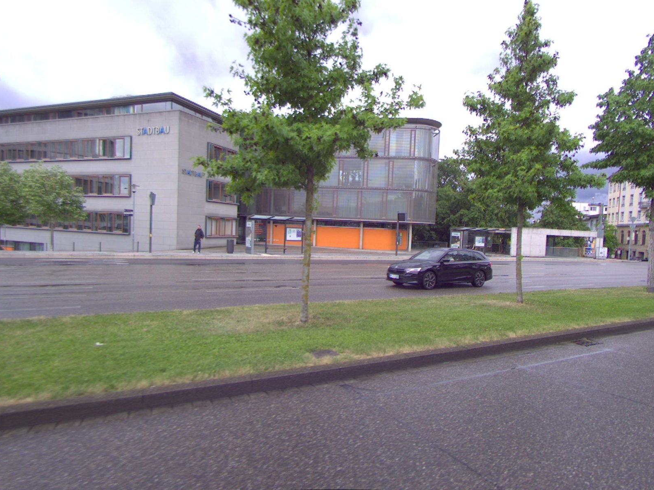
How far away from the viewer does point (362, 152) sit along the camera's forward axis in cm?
669

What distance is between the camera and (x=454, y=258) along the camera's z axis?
14.8 meters

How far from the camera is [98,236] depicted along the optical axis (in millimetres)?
37577

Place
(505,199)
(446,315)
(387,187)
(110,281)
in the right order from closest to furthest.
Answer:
1. (446,315)
2. (505,199)
3. (110,281)
4. (387,187)

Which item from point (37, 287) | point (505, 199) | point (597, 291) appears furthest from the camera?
point (597, 291)

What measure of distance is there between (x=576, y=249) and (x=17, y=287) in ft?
204

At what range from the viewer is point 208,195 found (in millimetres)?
42046

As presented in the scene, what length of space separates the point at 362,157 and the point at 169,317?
4318 millimetres

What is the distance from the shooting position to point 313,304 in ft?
29.3

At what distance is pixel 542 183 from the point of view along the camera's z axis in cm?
952

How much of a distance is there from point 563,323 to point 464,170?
4.41 metres

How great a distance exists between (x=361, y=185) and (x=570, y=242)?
35.9 meters

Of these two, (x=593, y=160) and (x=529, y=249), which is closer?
(x=593, y=160)

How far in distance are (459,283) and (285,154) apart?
11204 mm

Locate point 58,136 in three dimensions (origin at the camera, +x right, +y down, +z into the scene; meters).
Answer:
(-25.68, -10.03, 39.38)

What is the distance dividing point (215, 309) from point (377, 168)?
3701cm

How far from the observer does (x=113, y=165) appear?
120ft

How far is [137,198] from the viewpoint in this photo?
3560 cm

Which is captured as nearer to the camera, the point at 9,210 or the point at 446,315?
the point at 446,315

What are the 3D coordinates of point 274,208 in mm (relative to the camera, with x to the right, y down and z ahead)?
(-5972, -3918, 45846)

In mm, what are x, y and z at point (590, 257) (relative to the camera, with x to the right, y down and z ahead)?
(27948, 1226, 41843)

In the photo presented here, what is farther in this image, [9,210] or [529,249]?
[529,249]

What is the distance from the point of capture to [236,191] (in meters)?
6.87
